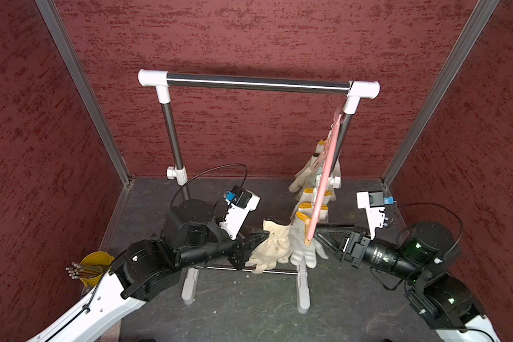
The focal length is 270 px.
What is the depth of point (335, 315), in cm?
86.2
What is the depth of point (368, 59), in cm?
85.9
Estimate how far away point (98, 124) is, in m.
1.02
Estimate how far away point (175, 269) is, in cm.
42.9
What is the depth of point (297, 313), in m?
0.86
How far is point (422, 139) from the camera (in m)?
1.04
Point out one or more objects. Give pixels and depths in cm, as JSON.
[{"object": "pencils in cup", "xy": [76, 271], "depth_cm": 75.4}]
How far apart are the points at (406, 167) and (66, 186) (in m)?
1.26
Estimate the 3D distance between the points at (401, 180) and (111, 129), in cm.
121.2
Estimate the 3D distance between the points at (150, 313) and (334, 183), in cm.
67.6
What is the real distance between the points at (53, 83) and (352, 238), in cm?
91.5
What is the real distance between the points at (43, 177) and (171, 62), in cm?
50.8
